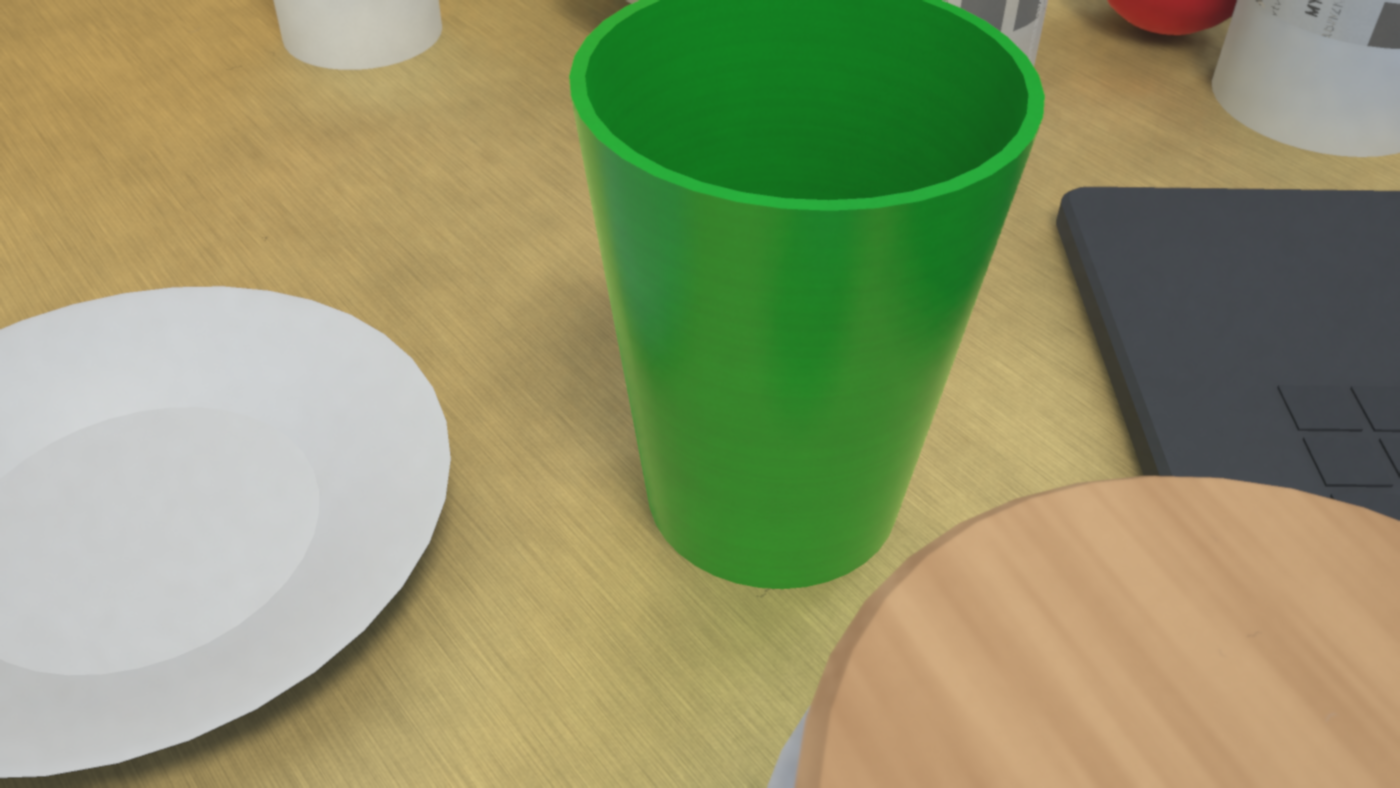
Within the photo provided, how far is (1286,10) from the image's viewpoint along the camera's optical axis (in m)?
0.421

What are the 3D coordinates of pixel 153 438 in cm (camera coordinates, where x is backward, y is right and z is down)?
(-32.3, -13.8, 1.1)

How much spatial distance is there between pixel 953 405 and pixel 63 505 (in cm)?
22.4

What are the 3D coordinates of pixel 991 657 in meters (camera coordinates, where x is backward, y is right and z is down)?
(-0.111, 0.025, 0.023)

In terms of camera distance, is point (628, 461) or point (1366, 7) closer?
point (628, 461)

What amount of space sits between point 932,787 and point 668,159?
0.662 ft

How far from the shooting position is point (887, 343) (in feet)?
0.777

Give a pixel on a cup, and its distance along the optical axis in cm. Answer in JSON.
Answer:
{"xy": [786, 297], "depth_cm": 22.4}

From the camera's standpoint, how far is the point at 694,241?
0.221 meters

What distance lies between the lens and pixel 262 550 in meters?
0.297

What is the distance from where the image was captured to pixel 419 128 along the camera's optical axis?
1.447ft

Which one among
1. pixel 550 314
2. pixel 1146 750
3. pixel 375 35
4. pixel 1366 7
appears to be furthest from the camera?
pixel 375 35

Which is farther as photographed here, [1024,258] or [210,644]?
[1024,258]

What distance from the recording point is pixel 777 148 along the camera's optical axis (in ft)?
0.966

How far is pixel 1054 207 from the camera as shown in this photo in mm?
412

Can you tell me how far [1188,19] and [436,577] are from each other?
35.0 cm

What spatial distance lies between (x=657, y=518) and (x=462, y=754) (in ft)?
0.237

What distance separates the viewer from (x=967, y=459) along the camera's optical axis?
328 mm
